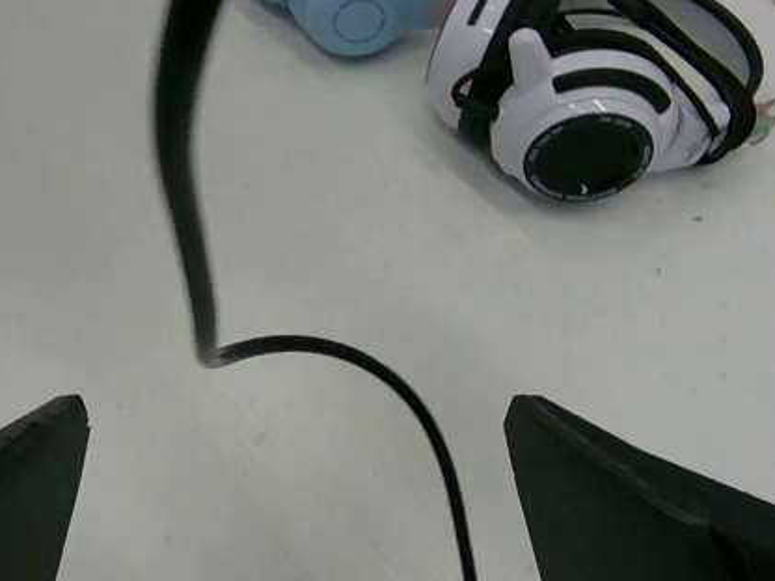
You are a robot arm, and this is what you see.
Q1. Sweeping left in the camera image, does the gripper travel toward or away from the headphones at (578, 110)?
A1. away from

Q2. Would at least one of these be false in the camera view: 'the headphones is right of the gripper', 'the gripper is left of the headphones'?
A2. no

